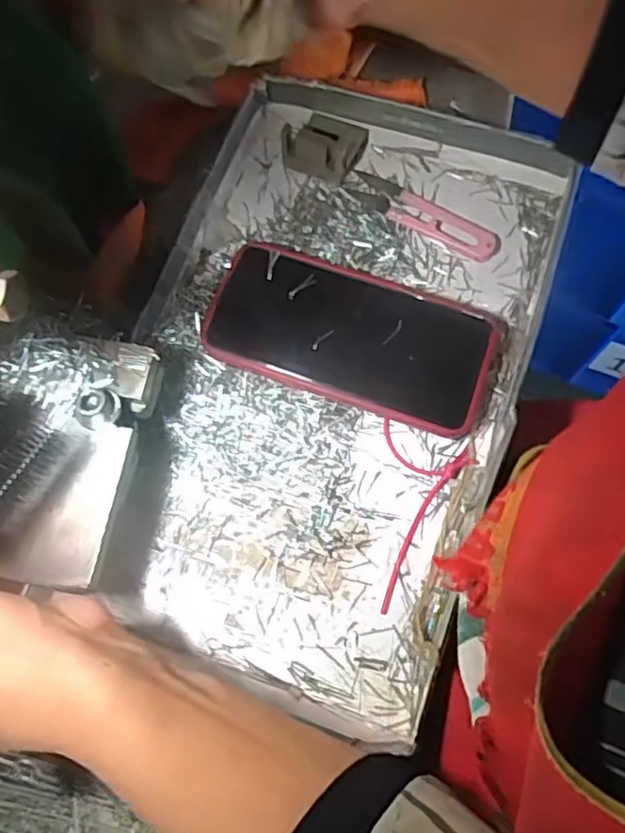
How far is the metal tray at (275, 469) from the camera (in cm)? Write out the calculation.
Edges: (411, 105), (228, 674)
Physical size ≈ 34.2 cm
Apparent size = √((411 − 228)² + (674 − 105)²) = 598 px
Focal length ≈ 660 px
Distance from the camera = focal length × physical size ÷ apparent size = 660 × 34.2 ÷ 598 = 37.7 cm
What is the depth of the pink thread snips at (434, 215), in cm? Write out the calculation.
Edges: (354, 171), (500, 246)
Physical size ≈ 10.2 cm
Apparent size = √((500 − 354)² + (246 − 171)²) = 164 px
Distance from the camera = focal length × physical size ÷ apparent size = 660 × 10.2 ÷ 164 = 41.0 cm
